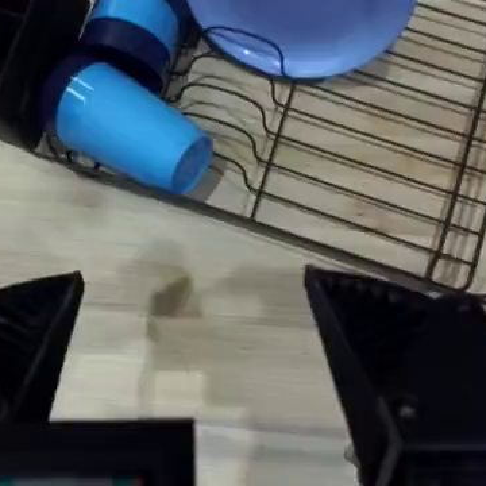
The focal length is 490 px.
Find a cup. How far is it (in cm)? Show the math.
Position in the image: (114, 122)
Edge pixels: (49, 86), (208, 164)
Size in pixels = sqrt((208 - 49)^2 + (164 - 86)^2) = 177 px
Real size: about 13.2 cm
Depth = focal length * real size / size in pixels = 490 * 13.2 / 177 = 36.5 cm
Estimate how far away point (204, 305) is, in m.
0.439
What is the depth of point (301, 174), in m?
0.441
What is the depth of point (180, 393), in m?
0.429
